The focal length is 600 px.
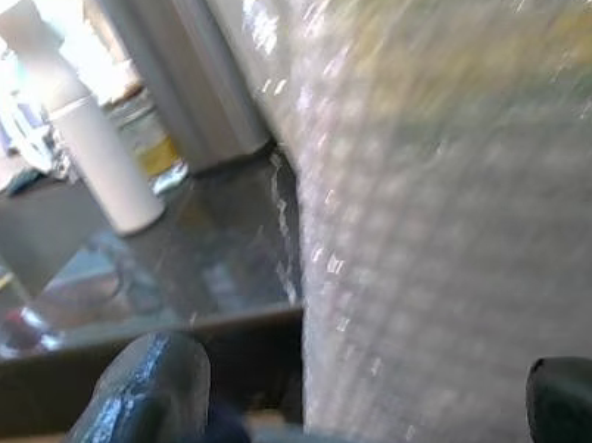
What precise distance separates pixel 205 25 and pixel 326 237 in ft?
1.65

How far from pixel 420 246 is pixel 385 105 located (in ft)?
0.10

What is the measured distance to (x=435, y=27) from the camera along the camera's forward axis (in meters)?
0.11

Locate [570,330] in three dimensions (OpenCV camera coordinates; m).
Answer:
(0.058, 0.023, 0.122)

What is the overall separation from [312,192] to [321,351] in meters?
0.06

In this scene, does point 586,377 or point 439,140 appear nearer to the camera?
point 586,377

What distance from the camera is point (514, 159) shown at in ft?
0.37

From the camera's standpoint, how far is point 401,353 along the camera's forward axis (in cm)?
15.1

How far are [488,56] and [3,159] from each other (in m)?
1.03

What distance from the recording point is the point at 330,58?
0.13 meters

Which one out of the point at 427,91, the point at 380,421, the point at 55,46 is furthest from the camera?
the point at 55,46

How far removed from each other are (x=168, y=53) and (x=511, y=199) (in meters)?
0.57

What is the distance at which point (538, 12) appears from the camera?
0.343ft

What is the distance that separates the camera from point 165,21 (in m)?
0.61

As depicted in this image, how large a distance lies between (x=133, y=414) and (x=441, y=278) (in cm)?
8.0

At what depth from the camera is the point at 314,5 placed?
0.408ft

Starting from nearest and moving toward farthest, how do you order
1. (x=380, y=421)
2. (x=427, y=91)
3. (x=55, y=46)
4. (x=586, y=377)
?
1. (x=586, y=377)
2. (x=427, y=91)
3. (x=380, y=421)
4. (x=55, y=46)

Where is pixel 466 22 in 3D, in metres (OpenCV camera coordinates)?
(0.030, -0.035, 0.109)

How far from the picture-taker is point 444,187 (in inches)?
4.78

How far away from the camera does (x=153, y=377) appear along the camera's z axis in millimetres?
79

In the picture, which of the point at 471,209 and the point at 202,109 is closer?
the point at 471,209

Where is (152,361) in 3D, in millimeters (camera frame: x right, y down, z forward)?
(-20, 20, 84)

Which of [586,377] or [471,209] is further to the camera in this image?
[471,209]
